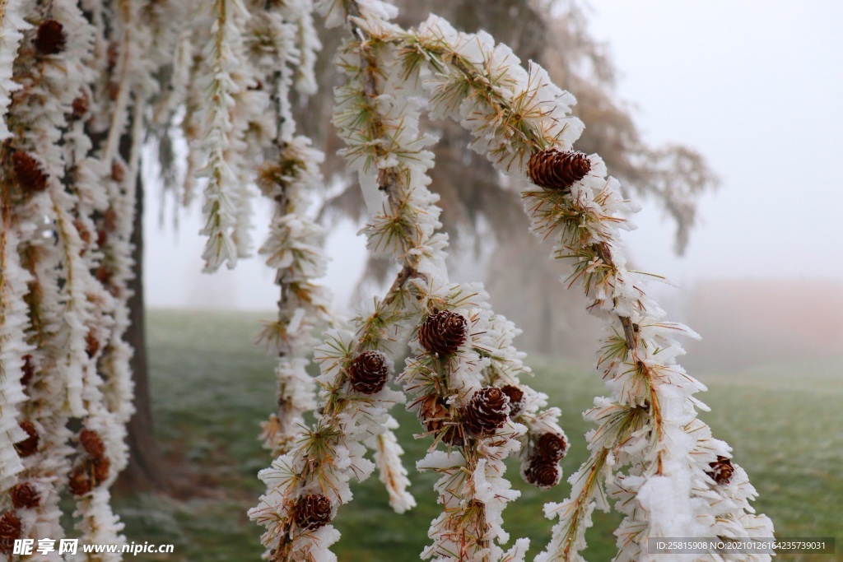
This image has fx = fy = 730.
**Taking depth into account, what's the distance between pixel <214, 142> and the small pine cone at pixel <557, 169>? Give it in cm. Reply in plain English.**
The 3D distance between pixel <214, 142> and the small pine cone at pixel <557, 169> comes to 18.9 centimeters.

**How far back from the lens is the small pine cone at pixel <557, 169>? Give it in cm. Reply in plain English.**
The small pine cone at pixel <557, 169> appears at a camera distance of 33.1 centimeters.

**i need the depth for pixel <214, 142>
Give it in cm. Reply in plain English.**
Pixel <214, 142> is at a depth of 39.7 centimeters.

**What is the distance between the camera and pixel <57, 324>? Give it in cm. Reply in plain English.**
Pixel <57, 324> lies at roughly 42.8 centimeters from the camera.

